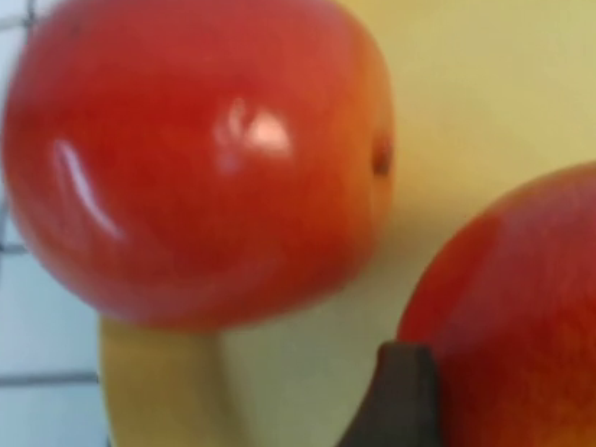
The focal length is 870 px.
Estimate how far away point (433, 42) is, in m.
0.22
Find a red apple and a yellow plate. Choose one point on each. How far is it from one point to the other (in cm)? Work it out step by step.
Red apple: pixel (198, 117), depth ≈ 14.5 cm
Yellow plate: pixel (562, 22), depth ≈ 20.8 cm
Difference in the image plane ≈ 8.0 cm
Depth difference = 20.8 - 14.5 = 6.3 cm
Straight-line distance = √(difference in the image plane² + depth difference²) = √(8.0² + 6.3²) = 10.2 cm
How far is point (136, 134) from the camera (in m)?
0.15
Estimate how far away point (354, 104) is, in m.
0.16
